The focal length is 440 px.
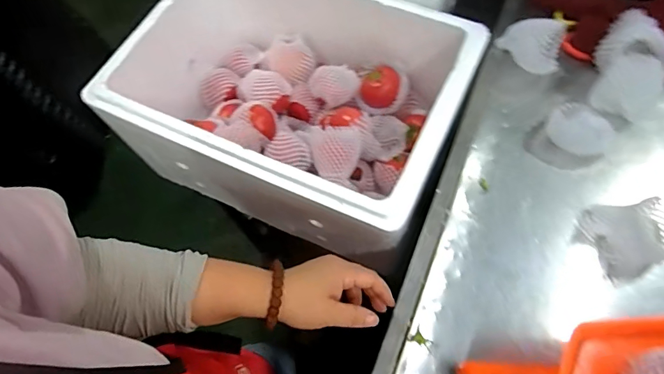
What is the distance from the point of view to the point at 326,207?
0.56 m

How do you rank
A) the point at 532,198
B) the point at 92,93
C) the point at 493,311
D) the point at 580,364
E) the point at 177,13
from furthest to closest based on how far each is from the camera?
the point at 177,13 > the point at 92,93 > the point at 532,198 > the point at 493,311 > the point at 580,364

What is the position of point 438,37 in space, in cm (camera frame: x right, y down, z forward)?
(16.9, -23.5, 69.1)

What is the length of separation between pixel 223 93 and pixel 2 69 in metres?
0.75

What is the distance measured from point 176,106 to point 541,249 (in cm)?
62.0

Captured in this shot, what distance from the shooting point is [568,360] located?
0.38 metres

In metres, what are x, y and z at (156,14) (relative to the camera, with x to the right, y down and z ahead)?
(-0.276, -0.272, 0.725)

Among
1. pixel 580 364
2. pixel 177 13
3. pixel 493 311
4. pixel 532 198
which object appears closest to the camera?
pixel 580 364

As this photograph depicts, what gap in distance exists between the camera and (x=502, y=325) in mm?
506

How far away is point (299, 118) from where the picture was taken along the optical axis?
82.8cm

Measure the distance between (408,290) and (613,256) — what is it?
25.6 centimetres

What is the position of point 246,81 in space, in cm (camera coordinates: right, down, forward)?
(-15.8, -19.5, 83.5)

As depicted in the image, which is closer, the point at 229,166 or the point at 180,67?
the point at 229,166

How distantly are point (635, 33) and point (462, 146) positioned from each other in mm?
264

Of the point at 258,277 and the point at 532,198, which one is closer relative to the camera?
the point at 258,277

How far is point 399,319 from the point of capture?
1.598 ft

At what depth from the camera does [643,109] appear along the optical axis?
58.5cm

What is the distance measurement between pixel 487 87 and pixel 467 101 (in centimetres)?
4.7

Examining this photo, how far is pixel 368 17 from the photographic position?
0.73 m

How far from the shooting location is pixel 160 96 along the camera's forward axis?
0.75m

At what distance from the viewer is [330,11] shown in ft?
2.51

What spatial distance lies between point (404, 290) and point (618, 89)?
39.8 cm

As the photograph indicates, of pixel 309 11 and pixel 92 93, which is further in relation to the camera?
pixel 309 11
